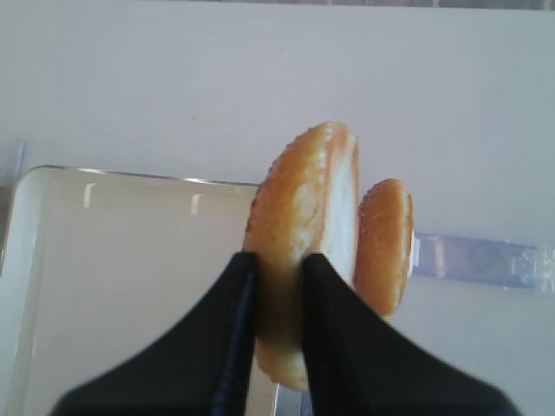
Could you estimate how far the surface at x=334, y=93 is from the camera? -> About 14.1 in from the camera.
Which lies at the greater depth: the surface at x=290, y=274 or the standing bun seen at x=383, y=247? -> The farther one is the standing bun seen at x=383, y=247.
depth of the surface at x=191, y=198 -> Depth: 14.6 in.
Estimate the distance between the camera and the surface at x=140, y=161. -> About 15.1 in from the camera.
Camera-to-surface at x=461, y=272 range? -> 12.9 in, roughly.
